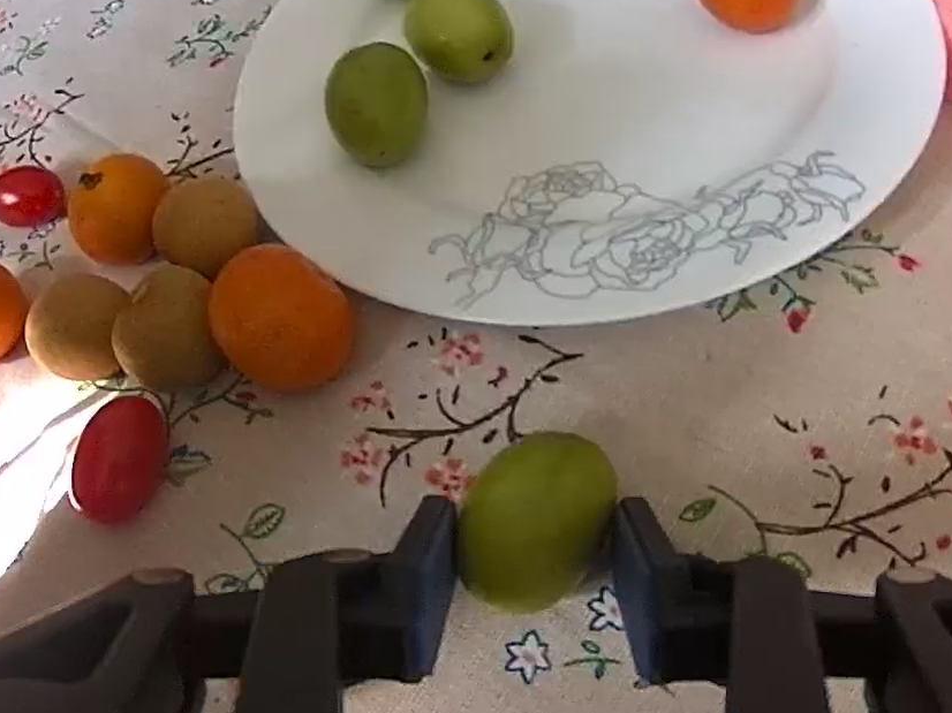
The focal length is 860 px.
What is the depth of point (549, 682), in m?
0.157
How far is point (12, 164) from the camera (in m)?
0.256
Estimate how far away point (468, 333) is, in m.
0.194
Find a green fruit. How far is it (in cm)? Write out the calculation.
Position in the image: (535, 520)
Edges: (502, 610), (564, 432)
Apparent size = sqrt((564 - 502)^2 + (610 - 432)^2) = 188 px
Real size: about 3.1 cm
Distance = focal length * real size / apparent size = 860 * 3.1 / 188 = 14.2 cm
